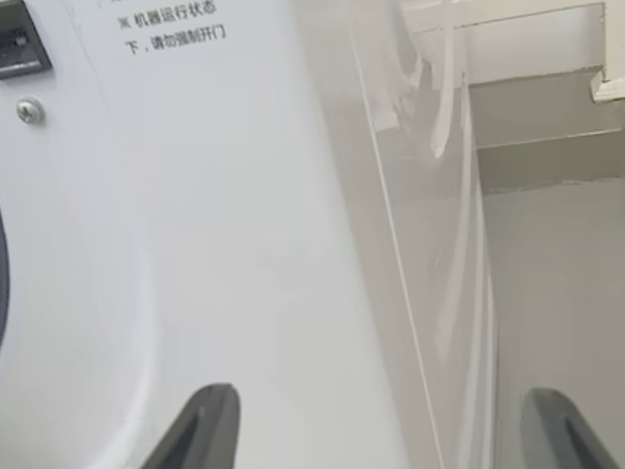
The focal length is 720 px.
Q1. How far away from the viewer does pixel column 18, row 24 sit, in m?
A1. 0.220

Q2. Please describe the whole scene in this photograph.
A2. A white appliance panel, which appears to be the front of a washing machine, fills the left side of the view, with Chinese text printed near the top and a metal screw at the left. Its glossy side reflects light, and a plain grey surface lies to the right. Two dark gripper fingers extend into the view from the bottom edge.

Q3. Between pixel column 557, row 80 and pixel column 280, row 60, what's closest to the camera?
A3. pixel column 280, row 60

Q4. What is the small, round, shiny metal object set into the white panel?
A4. A screw.

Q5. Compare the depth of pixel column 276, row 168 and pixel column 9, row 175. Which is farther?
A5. pixel column 9, row 175

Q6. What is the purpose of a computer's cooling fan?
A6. It moves air through the computer to carry heat away from its components.

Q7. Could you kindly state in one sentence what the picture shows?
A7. The picture shows a close view of part of a white machine resembling a washing machine, with two dark gripper fingers at the bottom of the frame.

